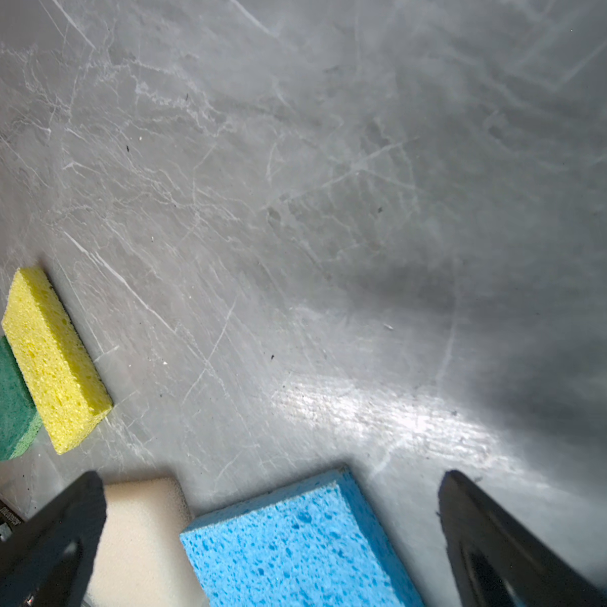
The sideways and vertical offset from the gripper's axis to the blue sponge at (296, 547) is 1 centimeter right and 8 centimeters down.
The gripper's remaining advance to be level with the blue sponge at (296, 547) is 3 centimeters.
